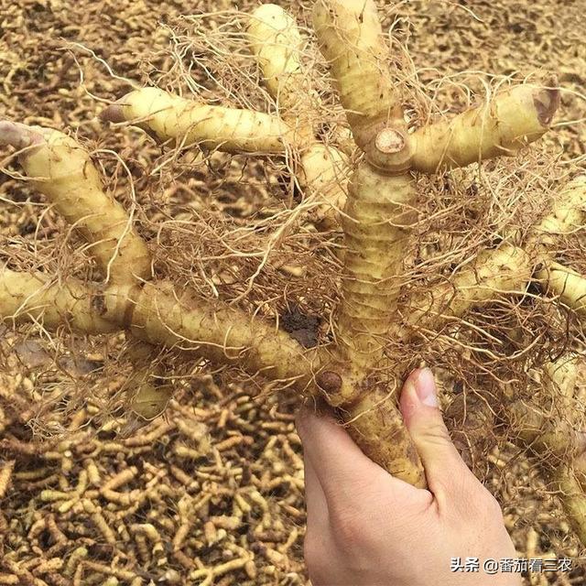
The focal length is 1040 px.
Is the pale root stem @ (373, 319) out past 330 millimeters from the camera? -> Yes
Please tell me the depth of the large pale yellow root @ (299, 108) as seen from the camera. Use millimeters. -> 563 millimeters
1300 millimeters — is the small root segment @ (200, 123) closer than that to the camera? -> Yes
Would you say the spot at pixel (557, 440) is behind the spot at pixel (182, 257), depth-wise, from the camera's view? -> Yes
What is the Euclidean distance between the small root segment @ (200, 123) and the large pale yellow root @ (299, 108)? Use millimeters. -> 61 millimeters
I want to know how far the spot at pixel (557, 440) is from the pale root stem @ (373, 319). Use millimeters. -> 176 millimeters
Distance from the spot at pixel (559, 330) to the spot at pixel (411, 297)? Use millimeters. -> 98 millimeters
Is the spot at pixel (559, 330) at less than 1000 millimeters from the camera? -> Yes
